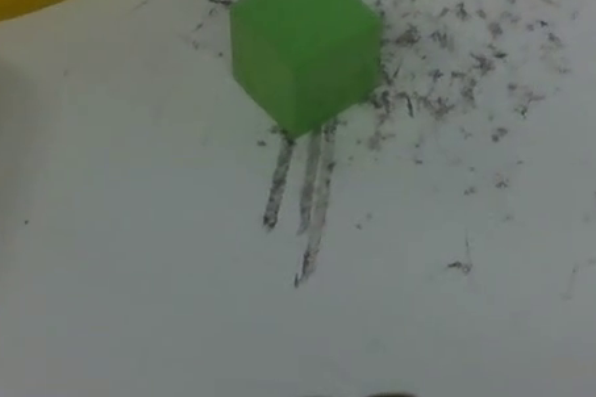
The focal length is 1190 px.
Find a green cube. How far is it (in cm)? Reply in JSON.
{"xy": [304, 28], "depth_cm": 36.1}
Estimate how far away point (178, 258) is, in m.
0.351
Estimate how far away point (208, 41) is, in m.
0.405
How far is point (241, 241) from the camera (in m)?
0.355
